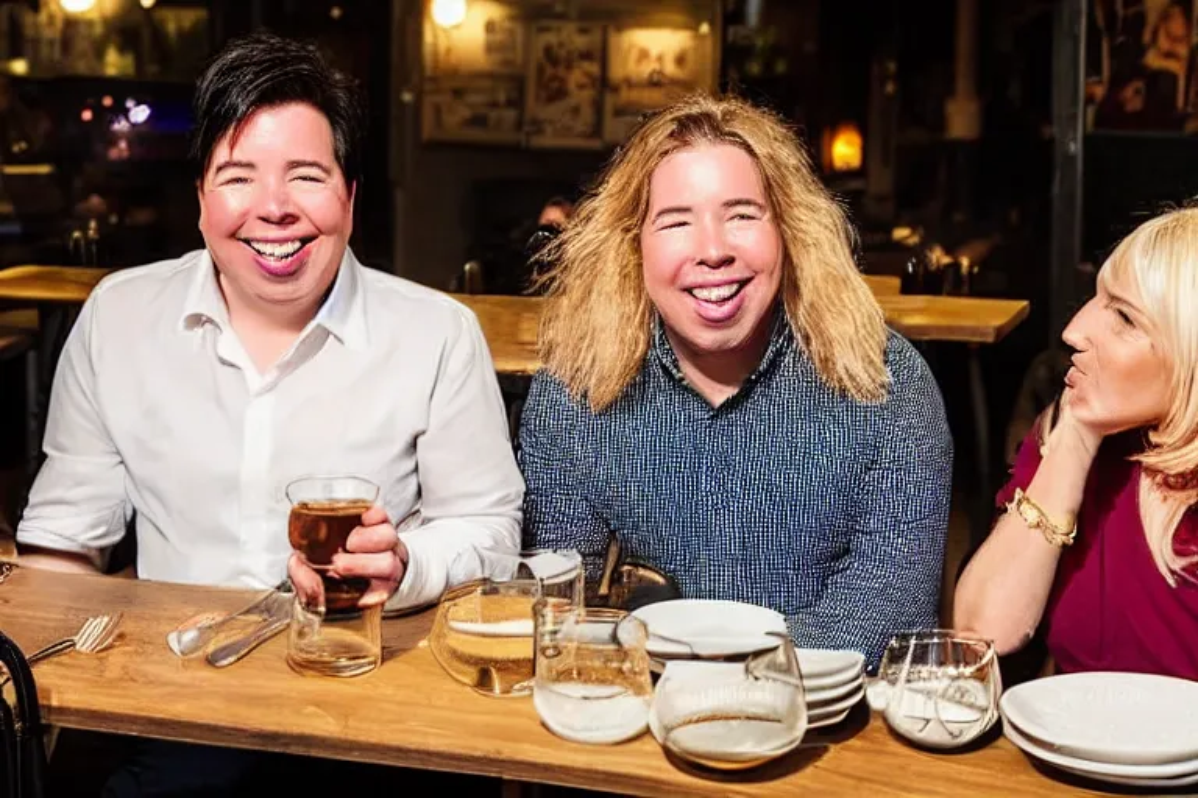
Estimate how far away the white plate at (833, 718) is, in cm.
149.6
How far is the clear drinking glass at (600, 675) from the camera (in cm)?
148.8
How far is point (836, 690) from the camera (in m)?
1.491
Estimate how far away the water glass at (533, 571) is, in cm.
164.1
